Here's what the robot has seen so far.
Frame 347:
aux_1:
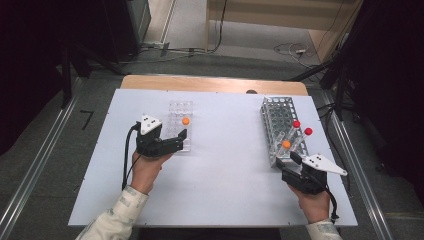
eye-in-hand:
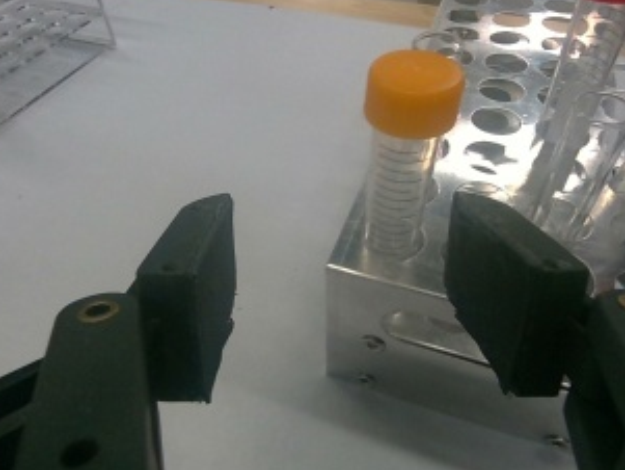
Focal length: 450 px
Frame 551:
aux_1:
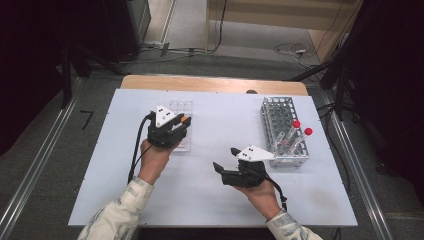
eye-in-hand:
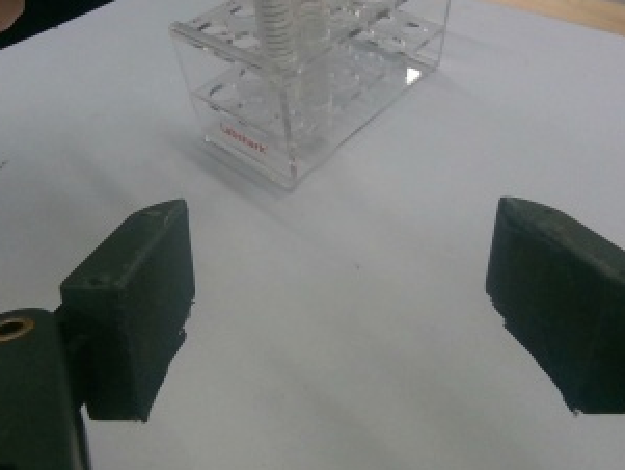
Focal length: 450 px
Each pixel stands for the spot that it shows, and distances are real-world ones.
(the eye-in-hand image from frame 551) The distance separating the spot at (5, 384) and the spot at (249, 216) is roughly nineteen centimetres.
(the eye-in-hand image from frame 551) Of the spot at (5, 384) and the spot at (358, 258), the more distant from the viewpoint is the spot at (358, 258).
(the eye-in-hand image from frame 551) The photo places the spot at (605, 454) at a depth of sixteen centimetres.
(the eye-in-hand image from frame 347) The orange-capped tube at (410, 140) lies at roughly ten centimetres from the camera.
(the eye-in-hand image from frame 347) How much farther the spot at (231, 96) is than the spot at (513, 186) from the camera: seventeen centimetres.
